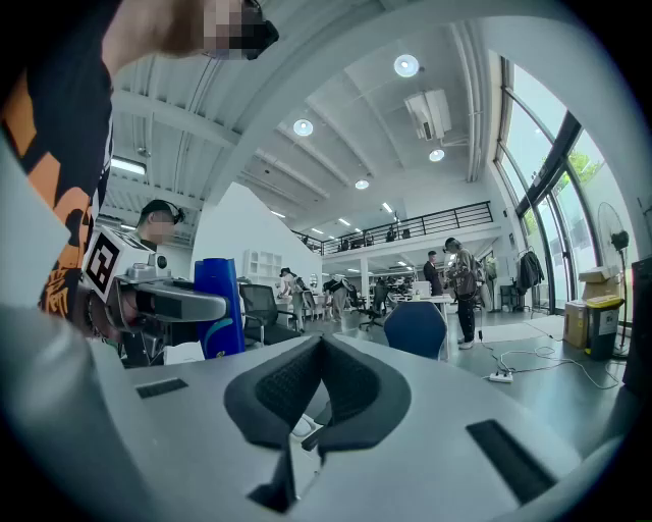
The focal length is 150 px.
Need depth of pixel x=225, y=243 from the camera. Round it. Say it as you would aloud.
Nine feet
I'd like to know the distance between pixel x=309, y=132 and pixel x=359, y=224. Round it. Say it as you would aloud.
Twenty-one feet
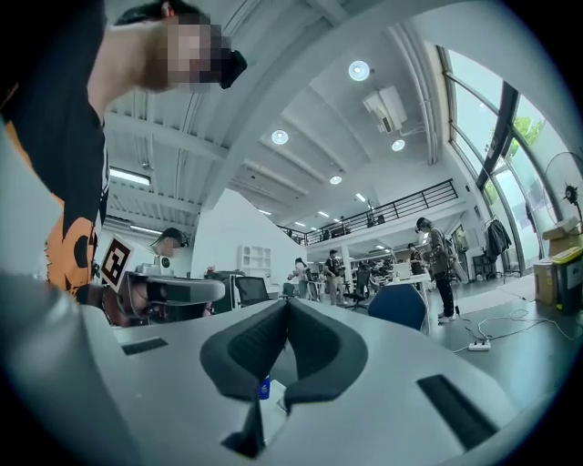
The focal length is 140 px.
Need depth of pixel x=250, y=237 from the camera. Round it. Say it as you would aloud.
Thirteen feet
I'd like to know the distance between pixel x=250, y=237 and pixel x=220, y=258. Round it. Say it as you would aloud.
Four feet
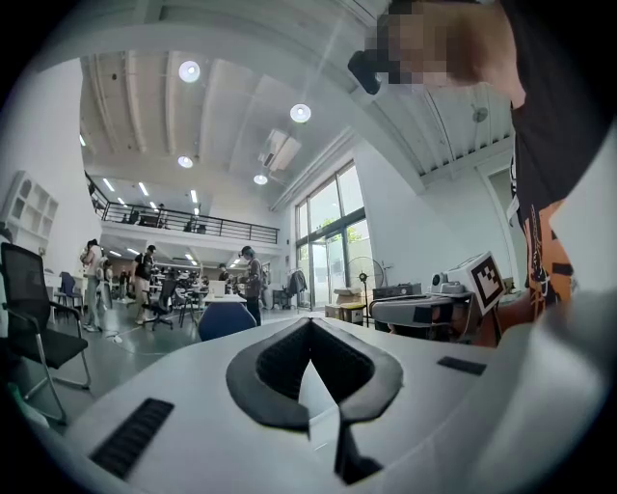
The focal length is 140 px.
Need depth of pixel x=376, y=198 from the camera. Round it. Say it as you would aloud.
Ten feet
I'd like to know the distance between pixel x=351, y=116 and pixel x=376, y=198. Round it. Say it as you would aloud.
Seven feet
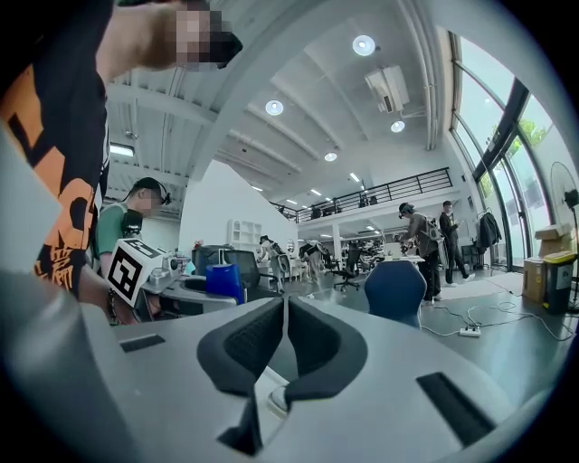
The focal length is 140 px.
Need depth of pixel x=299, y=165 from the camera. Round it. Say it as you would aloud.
Twenty-six feet
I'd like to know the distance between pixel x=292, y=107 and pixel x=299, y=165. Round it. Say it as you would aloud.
Thirteen feet
